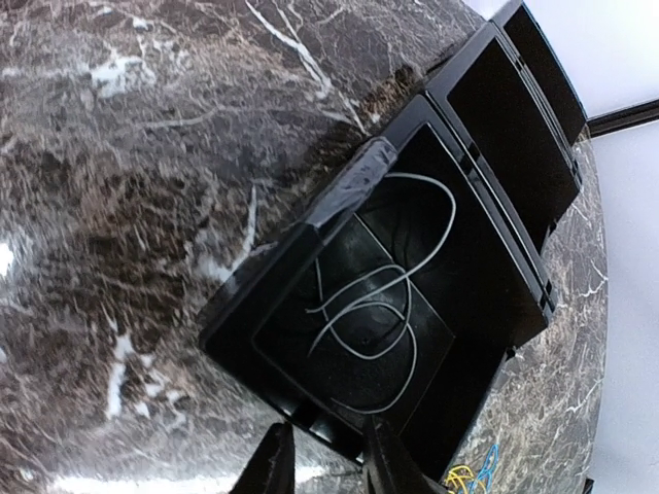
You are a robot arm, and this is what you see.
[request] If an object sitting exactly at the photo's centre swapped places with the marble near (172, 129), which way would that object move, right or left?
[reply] left
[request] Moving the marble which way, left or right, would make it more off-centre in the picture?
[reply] left
